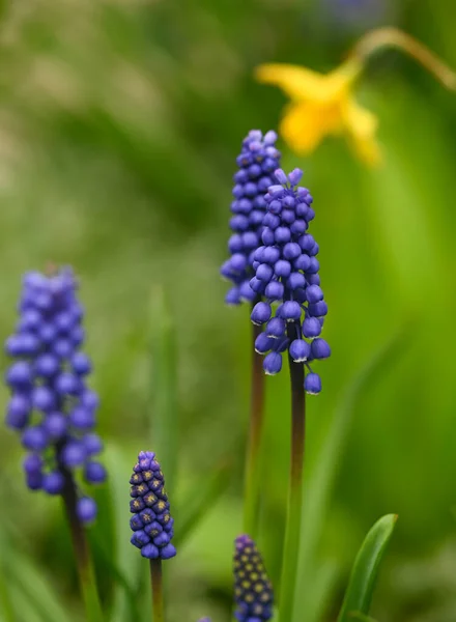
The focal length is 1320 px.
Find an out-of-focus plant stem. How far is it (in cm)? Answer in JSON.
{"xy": [254, 442], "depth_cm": 30.6}
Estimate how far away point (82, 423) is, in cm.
28.9
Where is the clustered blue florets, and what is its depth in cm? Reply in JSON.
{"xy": [53, 389], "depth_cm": 29.2}
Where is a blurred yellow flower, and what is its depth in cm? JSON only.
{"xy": [323, 108], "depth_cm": 40.5}
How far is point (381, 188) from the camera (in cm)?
49.4
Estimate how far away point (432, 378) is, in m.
0.45
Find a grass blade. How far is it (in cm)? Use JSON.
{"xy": [329, 470], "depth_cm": 35.9}
